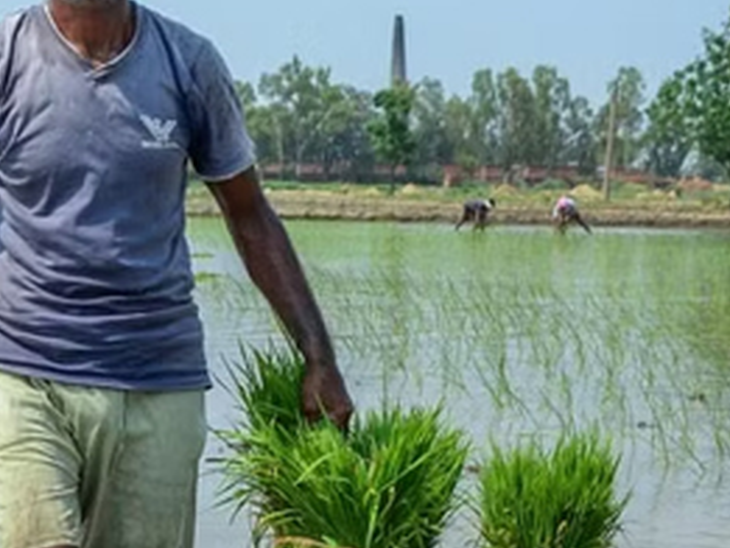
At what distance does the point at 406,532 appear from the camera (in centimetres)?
420

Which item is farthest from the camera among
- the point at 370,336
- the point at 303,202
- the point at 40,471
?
the point at 303,202

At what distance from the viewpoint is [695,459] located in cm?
861

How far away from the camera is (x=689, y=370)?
12.2m

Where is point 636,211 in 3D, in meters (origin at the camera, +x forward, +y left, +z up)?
(53.77, -6.78, 1.57)

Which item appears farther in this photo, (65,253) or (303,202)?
(303,202)

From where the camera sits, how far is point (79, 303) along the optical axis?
3.93 meters

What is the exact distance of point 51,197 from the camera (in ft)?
12.9

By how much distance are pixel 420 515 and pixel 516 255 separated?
24950mm

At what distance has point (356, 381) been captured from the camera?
11.4 meters

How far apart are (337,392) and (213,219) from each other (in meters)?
38.9

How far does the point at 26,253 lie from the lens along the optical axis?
3.95m

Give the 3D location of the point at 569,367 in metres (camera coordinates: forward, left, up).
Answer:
(12.18, -1.16, -0.53)

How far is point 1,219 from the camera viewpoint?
4.02 meters

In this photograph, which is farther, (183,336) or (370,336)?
(370,336)

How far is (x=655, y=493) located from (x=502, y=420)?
6.27 ft

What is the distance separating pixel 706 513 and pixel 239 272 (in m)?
16.9

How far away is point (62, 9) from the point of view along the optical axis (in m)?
4.00

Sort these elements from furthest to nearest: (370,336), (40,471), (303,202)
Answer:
(303,202)
(370,336)
(40,471)

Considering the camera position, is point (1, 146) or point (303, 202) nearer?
point (1, 146)

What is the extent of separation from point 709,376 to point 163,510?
820 cm

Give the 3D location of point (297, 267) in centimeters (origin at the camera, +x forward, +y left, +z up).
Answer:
(430, 13, 1)

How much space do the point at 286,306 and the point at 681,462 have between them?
4603 millimetres
